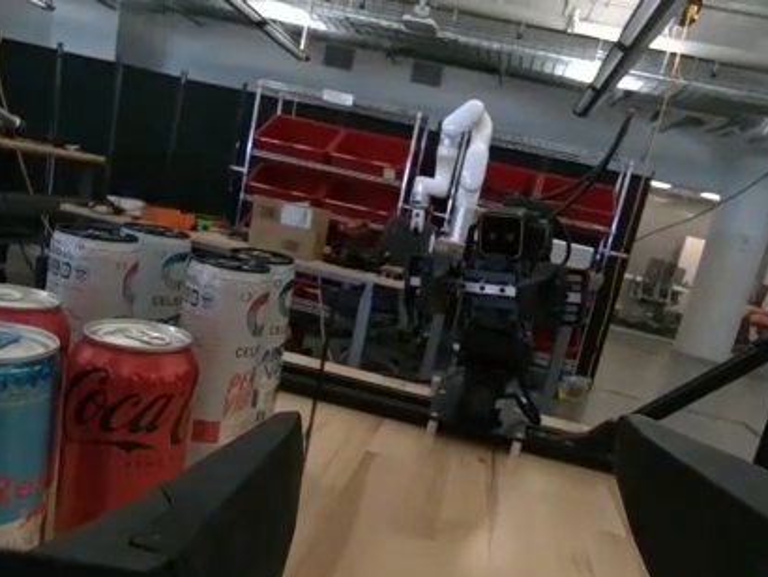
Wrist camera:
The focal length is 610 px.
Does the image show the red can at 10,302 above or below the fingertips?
In the image, the red can at 10,302 is above the fingertips.
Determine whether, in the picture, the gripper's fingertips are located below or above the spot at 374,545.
The gripper's fingertips appear above the spot at 374,545 in the picture.
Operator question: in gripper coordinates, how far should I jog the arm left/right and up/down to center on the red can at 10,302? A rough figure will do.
Shift 230 millimetres left and 34 millimetres down.
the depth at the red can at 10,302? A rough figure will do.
Maybe 321 millimetres.
